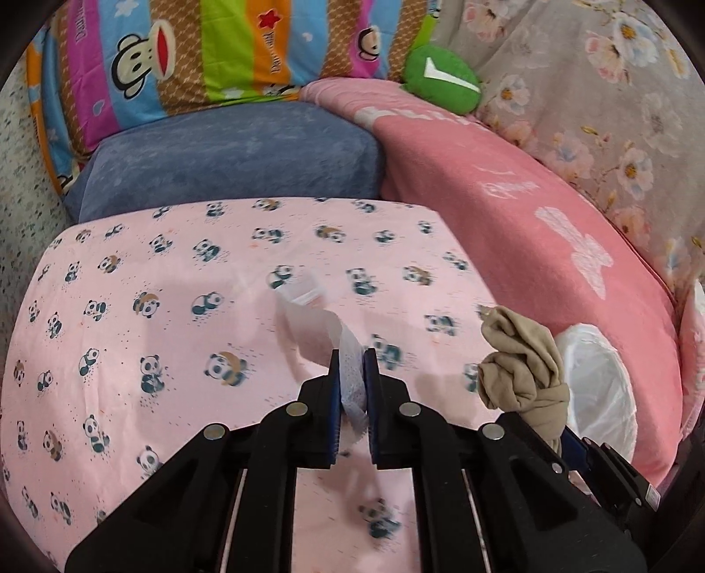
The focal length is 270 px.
How much further from the lens than the pink panda-print sheet @ (154, 273) is the pink blanket @ (529, 212), in cm? Format: JSON
=> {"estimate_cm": 18.7}
what is distance of the surface at (169, 312) to the camera
[cm] Format: JSON
=> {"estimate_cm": 21.8}
What depth does the camera see the blue cushion @ (229, 163) at, in cm? Format: JSON
=> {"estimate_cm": 43.7}
Say the depth of the green plush @ (441, 79). [cm] Format: JSON
=> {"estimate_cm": 83.1}
Do you think the surface at (553, 195) or the surface at (355, 298) is closer to the camera? Format: JSON
=> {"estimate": "surface at (355, 298)"}
distance camera the surface at (357, 82)
[cm] Format: JSON
=> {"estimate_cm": 77.1}
